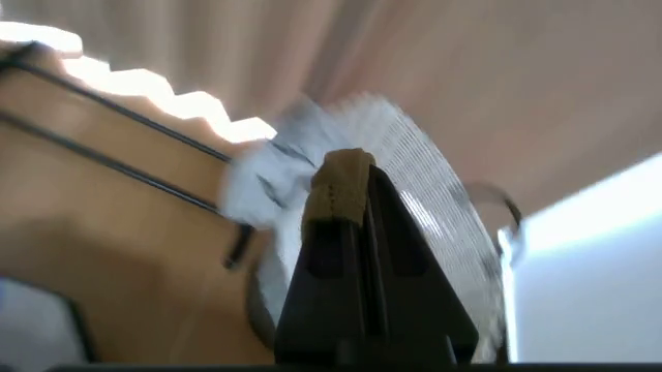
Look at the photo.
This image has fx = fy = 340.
Q: Is pixel (180, 90) farther from the camera than pixel (115, 228)?
(1) Yes (2) No
A: (1) Yes
Q: Looking at this photo, would you say pixel (76, 97) is nearer to the camera than pixel (18, 166)?
(1) No (2) Yes
A: (1) No
Q: Is pixel (252, 72) more than 48 cm from where the picture was taken?
(1) No (2) Yes
A: (2) Yes
Q: please estimate depth for pixel (648, 186)
(1) 314 cm (2) 157 cm (3) 78 cm
A: (3) 78 cm
Q: Tell me the distance between pixel (76, 97) and pixel (648, 186).
(1) 622 cm (2) 140 cm (3) 1310 cm (4) 295 cm
A: (2) 140 cm
Q: In this picture, how far from the camera is pixel (85, 36)?
(1) 84 cm (2) 171 cm (3) 42 cm (4) 21 cm
A: (1) 84 cm
Q: If you stretched a string from pixel (85, 36) straight to pixel (18, 166), how long would it be?
(1) 79 cm (2) 37 cm (3) 8 cm (4) 18 cm
A: (2) 37 cm
